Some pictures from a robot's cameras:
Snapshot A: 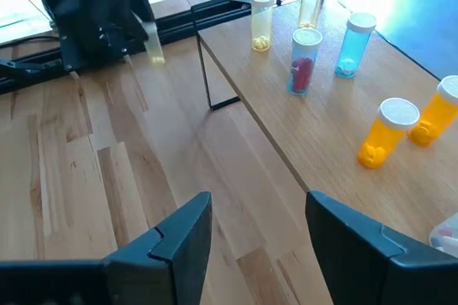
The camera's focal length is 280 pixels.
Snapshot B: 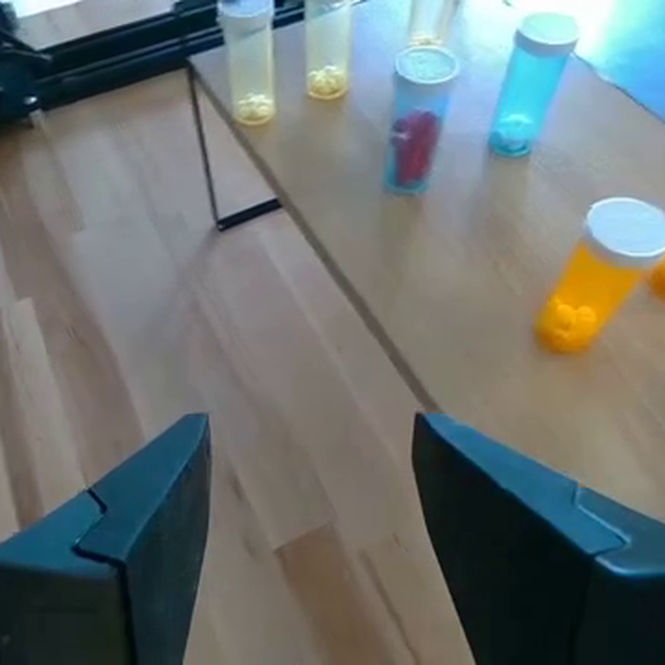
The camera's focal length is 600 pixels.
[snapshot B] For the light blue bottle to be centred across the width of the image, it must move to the left.
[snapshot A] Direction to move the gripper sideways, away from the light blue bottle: left.
